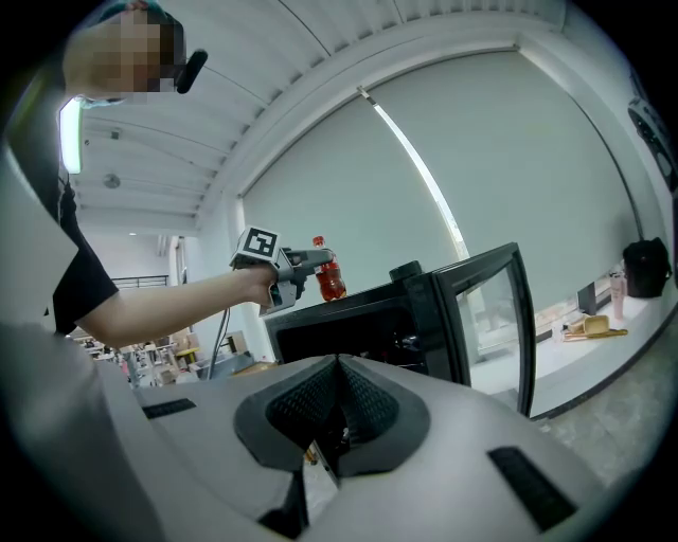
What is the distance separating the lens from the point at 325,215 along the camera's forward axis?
3.823 feet

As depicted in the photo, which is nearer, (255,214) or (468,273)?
(468,273)

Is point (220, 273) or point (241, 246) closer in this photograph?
point (241, 246)

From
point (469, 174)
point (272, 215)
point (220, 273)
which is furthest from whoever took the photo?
point (220, 273)

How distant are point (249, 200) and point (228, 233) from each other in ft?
1.578

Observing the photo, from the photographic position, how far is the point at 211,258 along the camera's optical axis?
5.947 feet

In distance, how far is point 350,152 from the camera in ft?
3.465

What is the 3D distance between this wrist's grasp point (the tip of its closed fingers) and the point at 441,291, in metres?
0.111

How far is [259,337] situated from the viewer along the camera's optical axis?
1.435 metres

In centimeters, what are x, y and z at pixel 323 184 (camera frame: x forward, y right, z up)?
(117.4, -12.1, 69.7)

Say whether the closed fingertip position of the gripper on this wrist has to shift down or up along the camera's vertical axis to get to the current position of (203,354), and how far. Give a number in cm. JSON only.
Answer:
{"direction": "down", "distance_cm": 149.7}

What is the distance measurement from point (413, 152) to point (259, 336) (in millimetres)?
2001

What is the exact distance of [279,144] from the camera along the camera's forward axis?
4.340 feet

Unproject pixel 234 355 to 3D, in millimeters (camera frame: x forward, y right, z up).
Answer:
(1223, -956, -760)

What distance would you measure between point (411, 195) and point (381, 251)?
1.299 feet

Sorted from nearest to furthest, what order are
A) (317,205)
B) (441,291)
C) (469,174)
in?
(441,291)
(469,174)
(317,205)

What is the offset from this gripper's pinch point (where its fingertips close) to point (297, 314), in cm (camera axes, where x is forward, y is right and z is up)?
(21.1, -7.9, -3.4)

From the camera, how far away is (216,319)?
5.861 ft

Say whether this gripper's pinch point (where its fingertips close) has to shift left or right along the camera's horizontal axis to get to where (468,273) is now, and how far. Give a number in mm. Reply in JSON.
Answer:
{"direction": "right", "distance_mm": 153}

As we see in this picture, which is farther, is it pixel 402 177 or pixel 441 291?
pixel 402 177

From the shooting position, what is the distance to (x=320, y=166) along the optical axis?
118.7cm

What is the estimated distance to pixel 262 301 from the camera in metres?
0.266

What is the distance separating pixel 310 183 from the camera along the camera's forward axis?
1232mm

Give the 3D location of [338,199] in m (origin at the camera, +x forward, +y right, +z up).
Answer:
(1.112, -0.003, 0.535)

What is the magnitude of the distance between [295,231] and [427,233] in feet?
3.317

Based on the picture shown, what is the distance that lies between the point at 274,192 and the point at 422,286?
1.708 m

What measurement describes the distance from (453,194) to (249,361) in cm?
202.9
